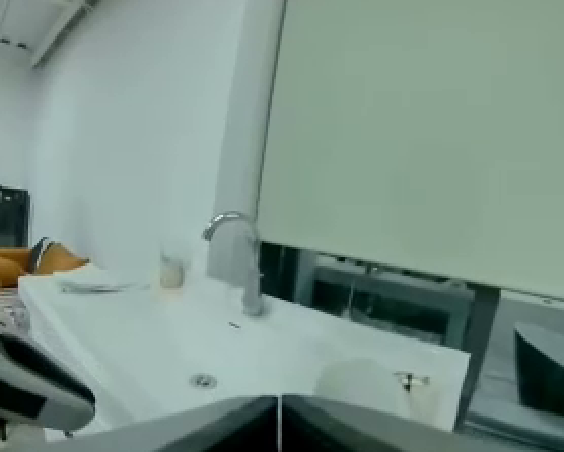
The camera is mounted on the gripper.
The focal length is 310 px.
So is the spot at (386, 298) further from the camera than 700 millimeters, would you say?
yep
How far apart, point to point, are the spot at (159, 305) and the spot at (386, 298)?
Around 1009 millimeters.
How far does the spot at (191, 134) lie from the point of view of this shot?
It's about 1068 millimeters away.
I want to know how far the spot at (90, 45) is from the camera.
1928 millimeters.
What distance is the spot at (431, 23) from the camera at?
Maybe 751 millimeters.
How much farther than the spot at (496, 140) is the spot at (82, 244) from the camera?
The spot at (82, 244) is farther by 1001 millimeters.
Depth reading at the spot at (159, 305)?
Looks like 853 millimeters.
